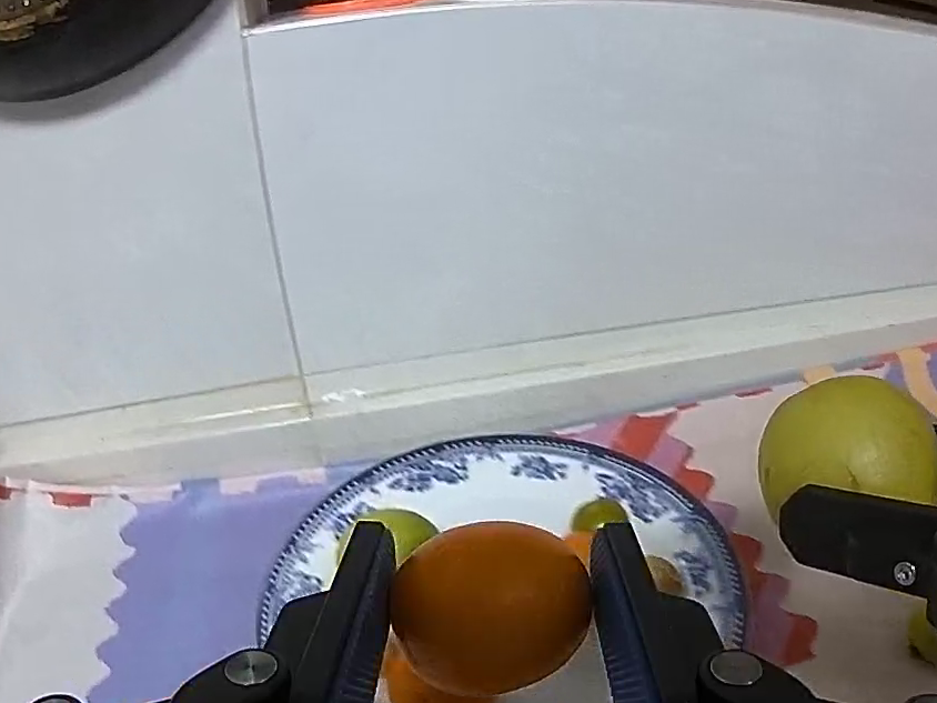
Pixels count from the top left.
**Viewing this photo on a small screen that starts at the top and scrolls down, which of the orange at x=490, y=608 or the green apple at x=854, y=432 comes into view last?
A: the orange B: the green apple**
A: the orange

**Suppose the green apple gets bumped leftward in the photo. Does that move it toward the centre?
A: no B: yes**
B: yes

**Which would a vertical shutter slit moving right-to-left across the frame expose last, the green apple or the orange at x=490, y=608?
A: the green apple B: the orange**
B: the orange

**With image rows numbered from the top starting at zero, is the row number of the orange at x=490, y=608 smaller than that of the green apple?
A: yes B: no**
B: no

